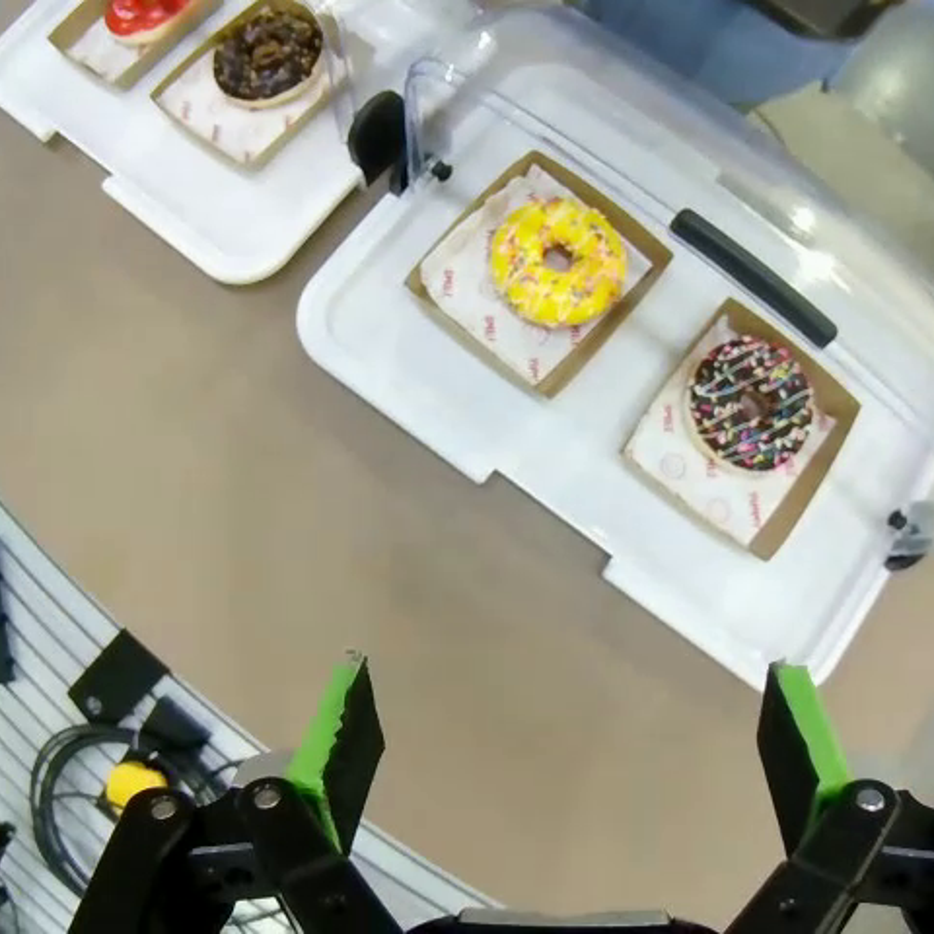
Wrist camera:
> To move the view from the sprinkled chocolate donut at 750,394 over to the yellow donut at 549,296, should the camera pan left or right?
left
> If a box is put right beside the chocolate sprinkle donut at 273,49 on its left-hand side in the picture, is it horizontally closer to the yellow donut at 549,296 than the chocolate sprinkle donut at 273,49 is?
no
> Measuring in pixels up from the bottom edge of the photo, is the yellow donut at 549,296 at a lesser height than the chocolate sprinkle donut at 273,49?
yes
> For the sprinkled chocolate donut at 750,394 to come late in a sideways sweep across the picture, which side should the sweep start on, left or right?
left
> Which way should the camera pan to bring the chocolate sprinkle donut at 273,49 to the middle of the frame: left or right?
left
